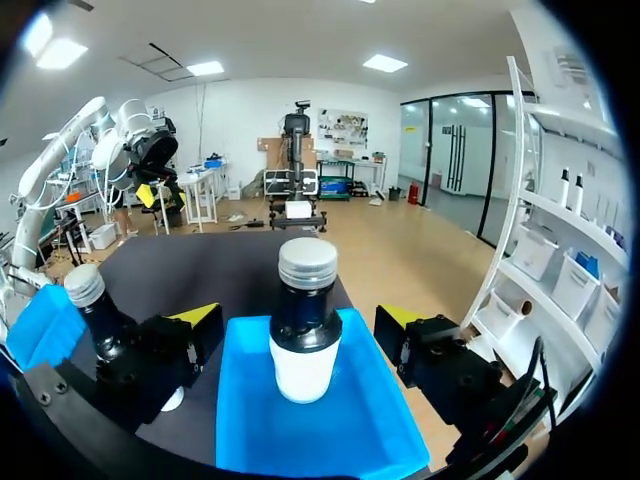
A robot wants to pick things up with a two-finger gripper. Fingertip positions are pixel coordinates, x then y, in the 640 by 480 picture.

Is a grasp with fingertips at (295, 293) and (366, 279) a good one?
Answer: No

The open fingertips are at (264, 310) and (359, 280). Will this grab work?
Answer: Yes

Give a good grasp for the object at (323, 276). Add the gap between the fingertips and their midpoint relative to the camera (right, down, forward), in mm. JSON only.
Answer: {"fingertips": [[257, 303], [355, 275]], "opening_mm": 78, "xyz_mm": [2, 39, 146]}

